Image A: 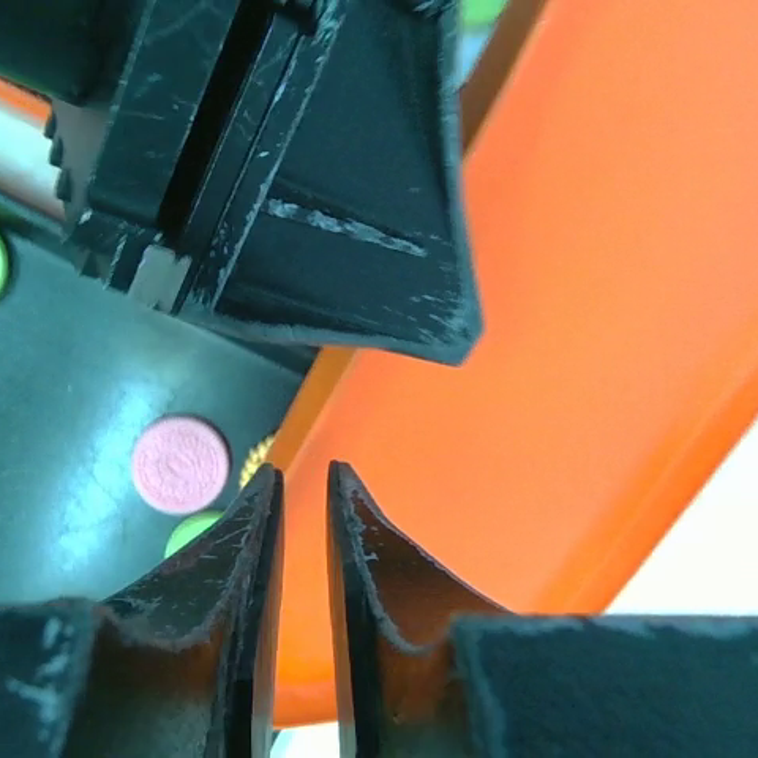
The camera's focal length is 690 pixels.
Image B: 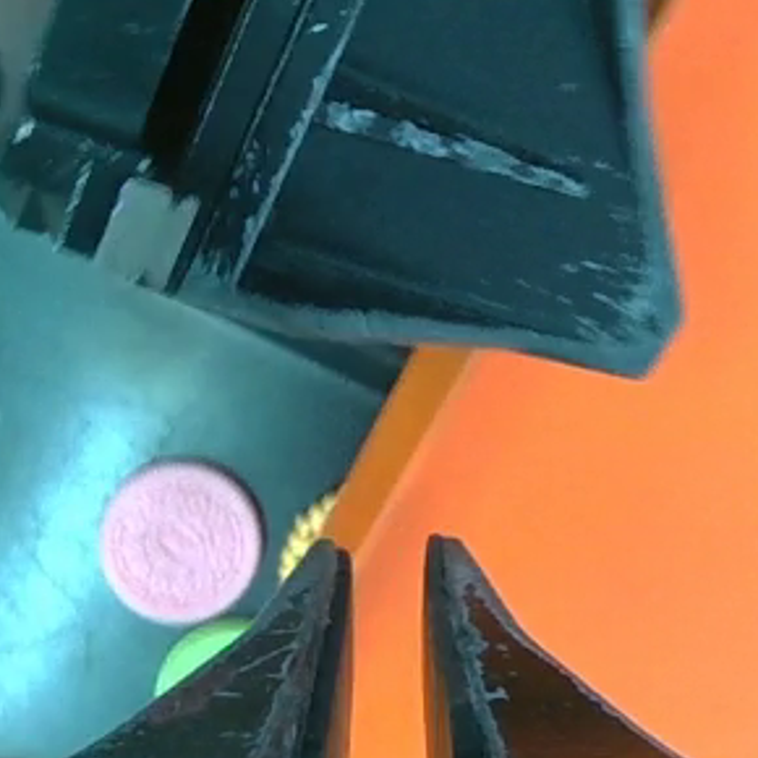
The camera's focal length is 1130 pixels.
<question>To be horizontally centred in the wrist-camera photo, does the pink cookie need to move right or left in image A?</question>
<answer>right</answer>
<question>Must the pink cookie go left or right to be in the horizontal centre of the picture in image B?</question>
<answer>right</answer>
